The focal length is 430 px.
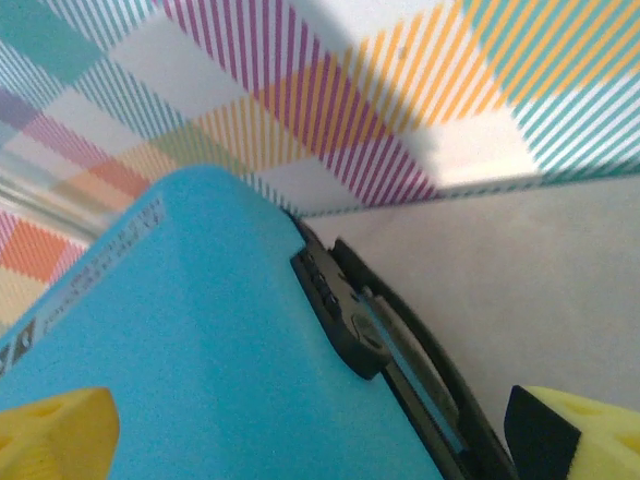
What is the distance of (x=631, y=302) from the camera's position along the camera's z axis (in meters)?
0.26

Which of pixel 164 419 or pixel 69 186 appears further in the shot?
pixel 69 186

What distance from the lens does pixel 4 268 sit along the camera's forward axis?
2.348 feet

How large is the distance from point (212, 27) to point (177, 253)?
0.583 feet

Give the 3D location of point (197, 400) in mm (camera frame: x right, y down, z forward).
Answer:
(-43, 57, 148)

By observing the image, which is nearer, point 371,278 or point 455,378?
point 455,378

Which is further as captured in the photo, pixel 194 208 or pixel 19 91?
pixel 19 91

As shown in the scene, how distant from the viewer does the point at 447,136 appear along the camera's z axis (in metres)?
0.33

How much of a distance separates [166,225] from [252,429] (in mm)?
128

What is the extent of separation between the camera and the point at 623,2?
0.22 metres

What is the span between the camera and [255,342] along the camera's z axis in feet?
0.53

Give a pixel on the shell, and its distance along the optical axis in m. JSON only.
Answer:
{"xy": [180, 366], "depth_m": 0.163}

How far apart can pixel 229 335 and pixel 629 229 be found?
26.5cm

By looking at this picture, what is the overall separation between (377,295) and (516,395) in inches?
8.10

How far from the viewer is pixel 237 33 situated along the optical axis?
293 millimetres

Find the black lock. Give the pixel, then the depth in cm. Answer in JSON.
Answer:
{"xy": [337, 308], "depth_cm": 18.4}

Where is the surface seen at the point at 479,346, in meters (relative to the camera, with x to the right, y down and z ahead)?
(0.113, 0.076, 0.306)

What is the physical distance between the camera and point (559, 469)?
3.00 inches

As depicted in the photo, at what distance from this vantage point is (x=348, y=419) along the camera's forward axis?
0.478 ft

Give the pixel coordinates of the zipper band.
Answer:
[443, 422]
